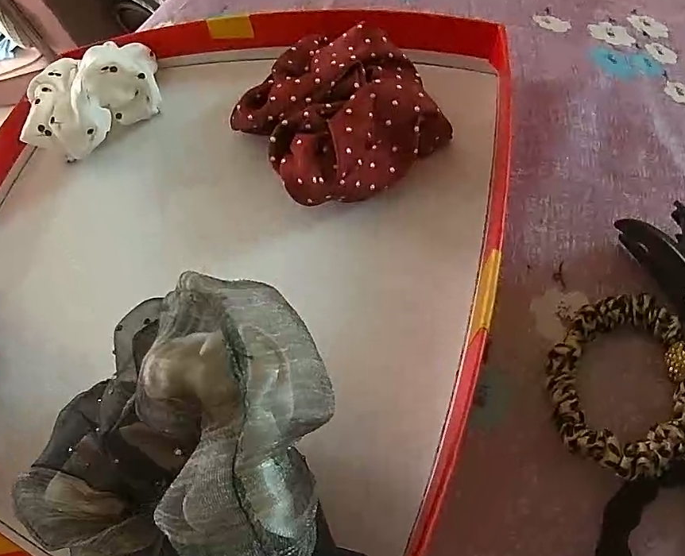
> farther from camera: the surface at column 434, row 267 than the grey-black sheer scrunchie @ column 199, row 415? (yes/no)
Yes.
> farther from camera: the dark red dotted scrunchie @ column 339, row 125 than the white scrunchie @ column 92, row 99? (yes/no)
No.
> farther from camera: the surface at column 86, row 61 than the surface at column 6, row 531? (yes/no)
Yes.
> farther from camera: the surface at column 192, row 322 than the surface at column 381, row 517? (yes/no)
No.
